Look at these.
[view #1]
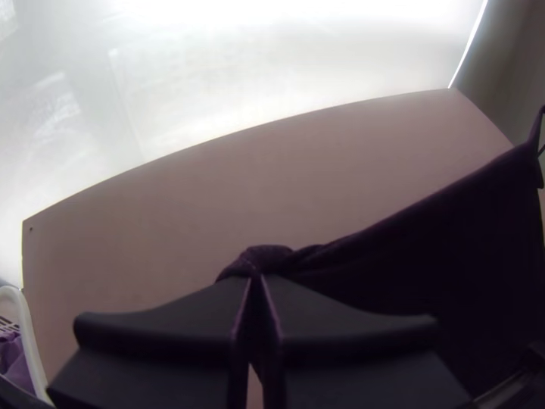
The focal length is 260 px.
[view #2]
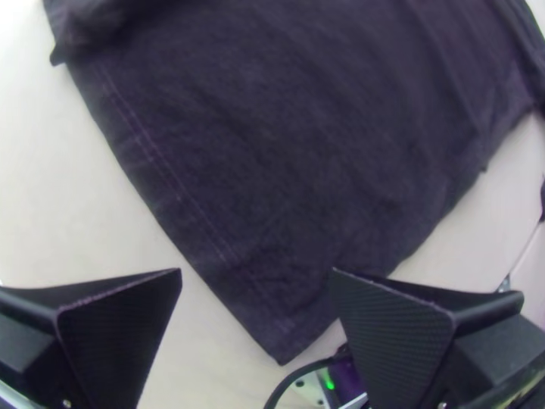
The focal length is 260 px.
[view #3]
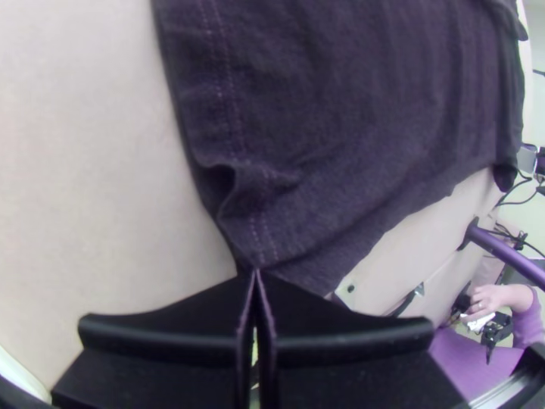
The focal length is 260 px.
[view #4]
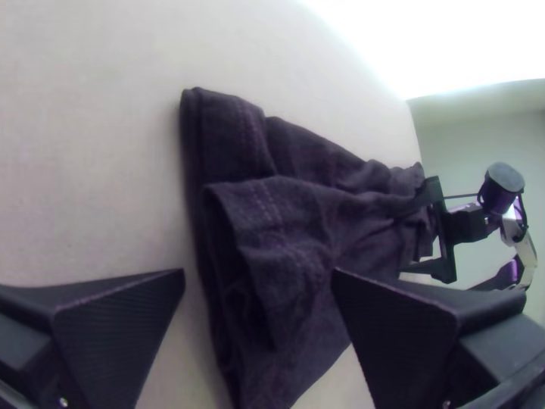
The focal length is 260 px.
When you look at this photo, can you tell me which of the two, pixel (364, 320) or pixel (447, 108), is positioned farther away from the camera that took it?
Between pixel (364, 320) and pixel (447, 108), the one lying at greater depth is pixel (447, 108).
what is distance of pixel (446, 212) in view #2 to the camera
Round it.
From where the picture was taken, pixel (446, 212) in view #2 is about 18 centimeters away.
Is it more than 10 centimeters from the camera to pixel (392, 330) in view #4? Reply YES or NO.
NO
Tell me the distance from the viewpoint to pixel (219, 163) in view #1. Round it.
Along the camera's viewing axis, pixel (219, 163) in view #1 is 37 centimeters out.
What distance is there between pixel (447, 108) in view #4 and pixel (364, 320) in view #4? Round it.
The segment joining pixel (447, 108) in view #4 and pixel (364, 320) in view #4 has a length of 186 centimeters.
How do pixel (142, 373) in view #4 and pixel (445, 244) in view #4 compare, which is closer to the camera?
Of pixel (142, 373) in view #4 and pixel (445, 244) in view #4, the shallower in depth is pixel (142, 373) in view #4.
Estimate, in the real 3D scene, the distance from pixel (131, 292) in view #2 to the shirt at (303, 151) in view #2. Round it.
Pixel (131, 292) in view #2 and the shirt at (303, 151) in view #2 are 13 centimeters apart.
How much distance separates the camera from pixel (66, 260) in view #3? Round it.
Pixel (66, 260) in view #3 sits 11 centimeters from the camera.
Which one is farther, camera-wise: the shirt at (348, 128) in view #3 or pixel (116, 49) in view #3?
Between the shirt at (348, 128) in view #3 and pixel (116, 49) in view #3, the greater distance from the camera belongs to the shirt at (348, 128) in view #3.
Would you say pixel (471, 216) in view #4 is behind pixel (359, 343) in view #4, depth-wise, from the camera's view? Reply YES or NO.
YES
